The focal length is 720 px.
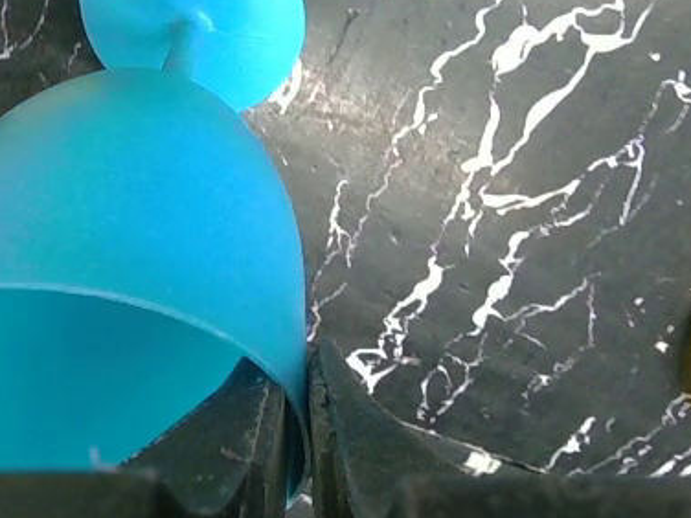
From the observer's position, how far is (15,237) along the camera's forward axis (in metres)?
0.103

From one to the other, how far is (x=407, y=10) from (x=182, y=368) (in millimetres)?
166

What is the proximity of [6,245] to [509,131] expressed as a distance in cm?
23.2

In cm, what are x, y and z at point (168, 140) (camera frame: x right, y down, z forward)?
(-3.3, -2.2, 13.2)

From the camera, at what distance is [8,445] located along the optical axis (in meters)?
0.142

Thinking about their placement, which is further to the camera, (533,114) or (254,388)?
(533,114)

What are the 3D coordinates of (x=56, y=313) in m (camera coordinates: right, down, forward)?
(-0.068, 0.013, 0.165)

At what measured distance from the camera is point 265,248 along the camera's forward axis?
129 millimetres

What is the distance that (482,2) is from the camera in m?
0.268

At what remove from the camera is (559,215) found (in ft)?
1.048

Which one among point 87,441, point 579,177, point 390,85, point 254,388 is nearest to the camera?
point 254,388

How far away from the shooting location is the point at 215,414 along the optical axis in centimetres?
9.8

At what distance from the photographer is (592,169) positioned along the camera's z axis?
1.017 ft

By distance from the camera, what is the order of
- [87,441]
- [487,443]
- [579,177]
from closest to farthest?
1. [87,441]
2. [579,177]
3. [487,443]

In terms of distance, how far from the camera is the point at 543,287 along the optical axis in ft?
1.110

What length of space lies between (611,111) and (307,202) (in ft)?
0.422

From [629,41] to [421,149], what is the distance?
0.089 meters

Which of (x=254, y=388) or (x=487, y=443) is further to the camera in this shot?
(x=487, y=443)

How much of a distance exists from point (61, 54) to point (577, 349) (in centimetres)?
26.9

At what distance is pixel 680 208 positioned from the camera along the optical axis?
0.325 metres

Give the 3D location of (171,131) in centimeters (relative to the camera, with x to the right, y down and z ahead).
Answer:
(-3.3, -2.4, 13.5)

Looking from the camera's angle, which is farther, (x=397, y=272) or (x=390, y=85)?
(x=397, y=272)

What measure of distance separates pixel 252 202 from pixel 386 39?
158mm
